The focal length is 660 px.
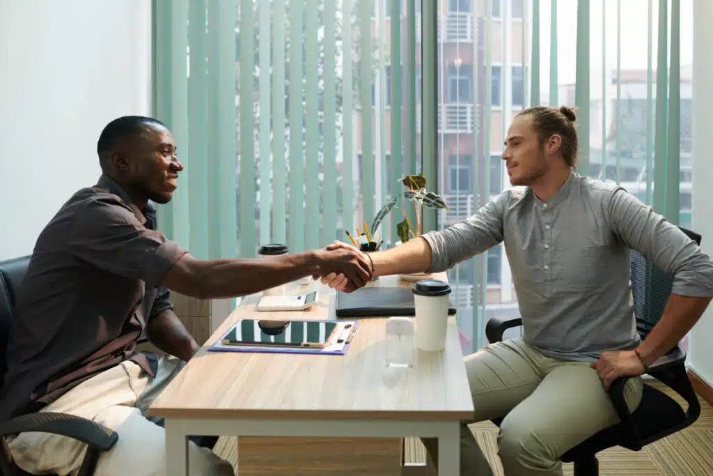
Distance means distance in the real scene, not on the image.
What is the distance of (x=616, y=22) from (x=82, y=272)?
2.53m

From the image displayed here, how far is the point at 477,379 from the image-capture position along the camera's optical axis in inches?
71.5

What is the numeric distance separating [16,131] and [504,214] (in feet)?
4.95

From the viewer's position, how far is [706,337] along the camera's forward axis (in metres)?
3.00

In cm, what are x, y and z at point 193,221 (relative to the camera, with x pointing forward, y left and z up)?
(308, 76, 8)

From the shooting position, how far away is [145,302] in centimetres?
186

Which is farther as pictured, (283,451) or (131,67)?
(131,67)

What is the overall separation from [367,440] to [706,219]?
2.37 m

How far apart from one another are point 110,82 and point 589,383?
7.14ft

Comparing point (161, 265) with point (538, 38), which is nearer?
point (161, 265)

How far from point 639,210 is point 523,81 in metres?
1.44

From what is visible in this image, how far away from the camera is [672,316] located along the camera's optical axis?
1.66m

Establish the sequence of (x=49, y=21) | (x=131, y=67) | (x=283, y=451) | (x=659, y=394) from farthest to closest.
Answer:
(x=131, y=67) > (x=49, y=21) > (x=659, y=394) > (x=283, y=451)

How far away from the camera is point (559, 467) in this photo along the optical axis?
5.09 feet

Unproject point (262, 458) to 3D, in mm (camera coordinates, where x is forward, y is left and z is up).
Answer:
(1351, 194, -453)

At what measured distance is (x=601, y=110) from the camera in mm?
3029

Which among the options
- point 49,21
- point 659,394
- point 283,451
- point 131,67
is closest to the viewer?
point 283,451

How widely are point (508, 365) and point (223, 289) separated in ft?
2.70

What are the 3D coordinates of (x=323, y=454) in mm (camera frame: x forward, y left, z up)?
(1299, 65, -428)

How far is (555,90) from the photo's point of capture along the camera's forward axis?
3.02 meters

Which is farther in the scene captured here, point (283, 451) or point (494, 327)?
point (494, 327)

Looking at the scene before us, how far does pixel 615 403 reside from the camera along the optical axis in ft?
5.16

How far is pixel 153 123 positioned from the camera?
182 cm
